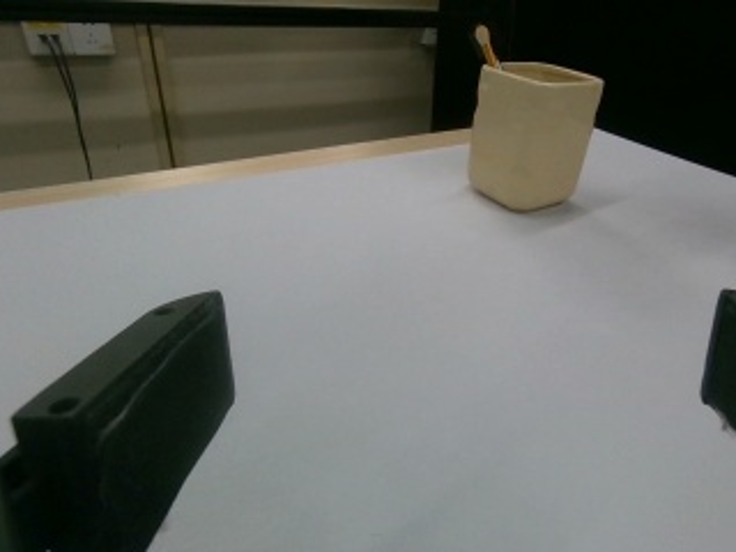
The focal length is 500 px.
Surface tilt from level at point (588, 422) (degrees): 0
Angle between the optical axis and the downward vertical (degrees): 58
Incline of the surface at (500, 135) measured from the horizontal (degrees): 89
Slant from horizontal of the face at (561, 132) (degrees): 88
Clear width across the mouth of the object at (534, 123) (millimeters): 83
